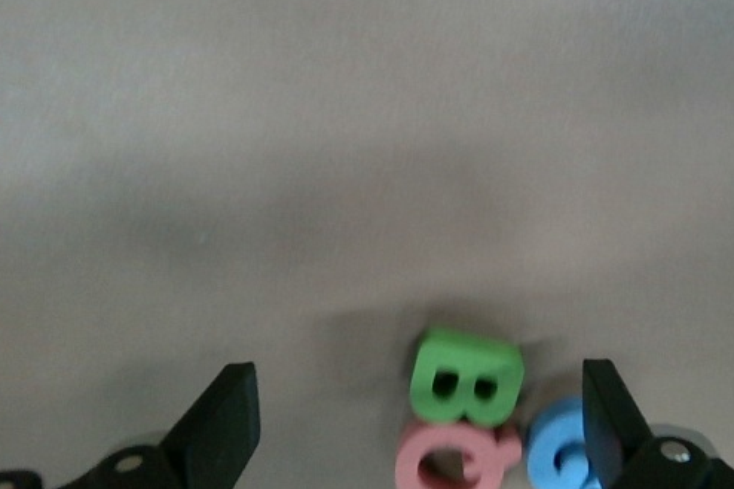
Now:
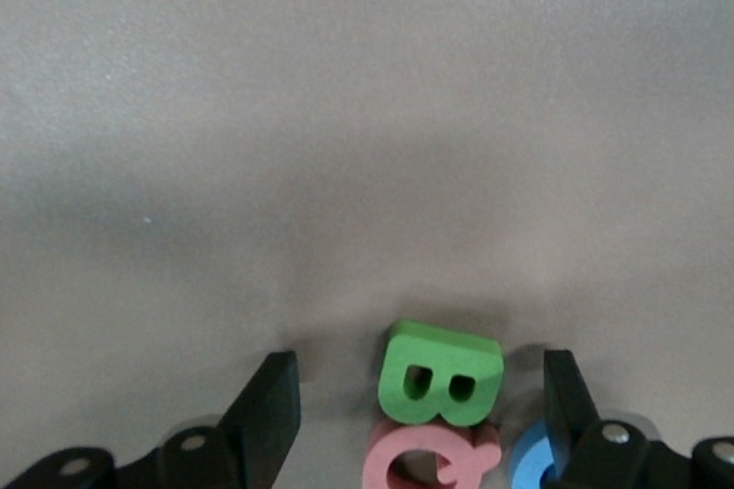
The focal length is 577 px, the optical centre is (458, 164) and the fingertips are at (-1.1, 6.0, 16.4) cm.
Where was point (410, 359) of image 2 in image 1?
[438, 364]
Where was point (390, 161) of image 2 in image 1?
[404, 168]
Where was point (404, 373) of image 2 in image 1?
[433, 377]
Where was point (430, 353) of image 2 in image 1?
[456, 358]
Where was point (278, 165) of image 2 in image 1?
[299, 175]
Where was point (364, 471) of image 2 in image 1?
[397, 467]
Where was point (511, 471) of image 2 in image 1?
[527, 456]
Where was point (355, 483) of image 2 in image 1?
[388, 479]
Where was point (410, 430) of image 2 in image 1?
[438, 429]
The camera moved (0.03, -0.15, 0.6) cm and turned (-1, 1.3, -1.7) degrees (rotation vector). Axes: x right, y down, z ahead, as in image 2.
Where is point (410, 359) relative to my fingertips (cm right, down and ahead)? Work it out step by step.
Same point in image 1: (438, 364)
Lens distortion: small
Corrected for the turn = (438, 364) rotated by (1, -1.3, 1.7) degrees = (419, 352)
Disparity in x = 419 - 410 = 9 px, too small to triangulate
Estimated depth ≈ 14.8 cm
Right of the camera = (x - centre x) × depth / focal length = (410 - 458) × 14.8 / 577 = -1.2 cm
Down from the camera = (y - centre y) × depth / focal length = (359 - 164) × 14.8 / 577 = 5.0 cm
Offset = (right, down, depth) - fingertips = (-1.2, 5.0, 14.8) - (-1.1, 6.0, 16.4) = (-0.1, -1.0, -1.6) cm
Between the fingers? maybe
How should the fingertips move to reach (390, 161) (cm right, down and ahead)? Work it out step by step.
Same point in image 1: (404, 168)
Lens distortion: small
Corrected for the turn = (404, 168) rotated by (1, -1.3, 1.7) degrees = (391, 156)
Disparity in y = 156 - 161 = -5 px, too small to triangulate
Estimated depth ≈ 14.7 cm
Right of the camera = (x - centre x) × depth / focal length = (390 - 458) × 14.7 / 577 = -1.7 cm
Down from the camera = (y - centre y) × depth / focal length = (161 - 164) × 14.7 / 577 = -0.1 cm
Offset = (right, down, depth) - fingertips = (-1.7, -0.1, 14.7) - (-1.1, 6.0, 16.4) = (-0.6, -6.1, -1.7) cm
Between the fingers? no
